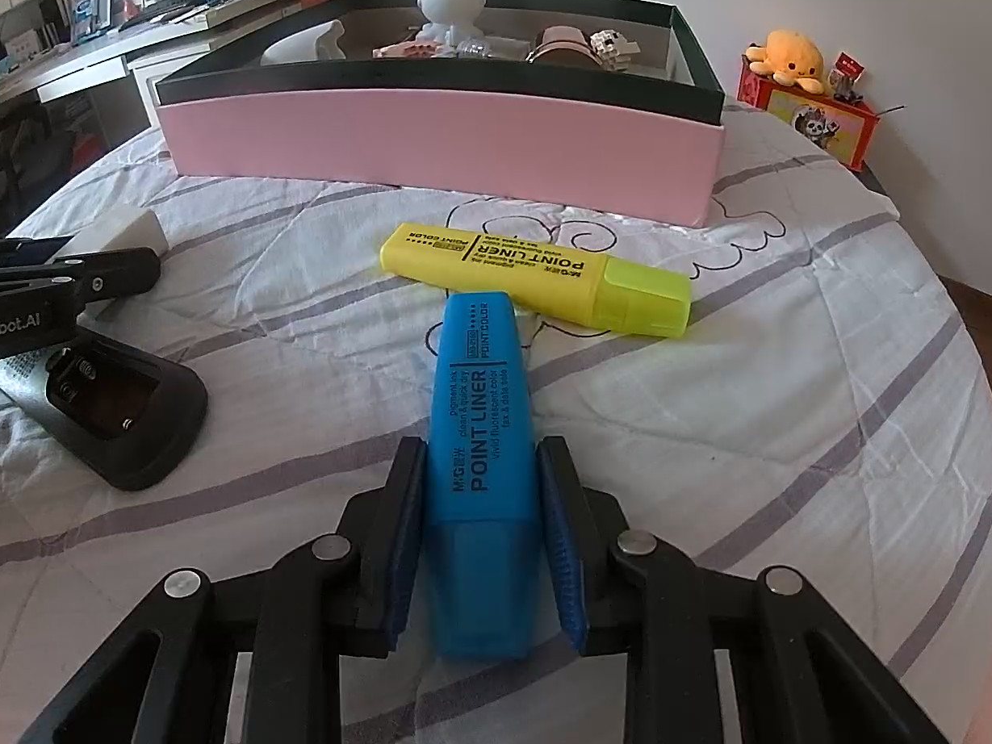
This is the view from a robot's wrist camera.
Say which is more distant from the camera: the blue highlighter at (481, 477) or the yellow highlighter at (598, 291).
Answer:
the yellow highlighter
Width of the blue highlighter at (481, 477) please. No need to be exact. Write numbers in words.
Answer:
one inch
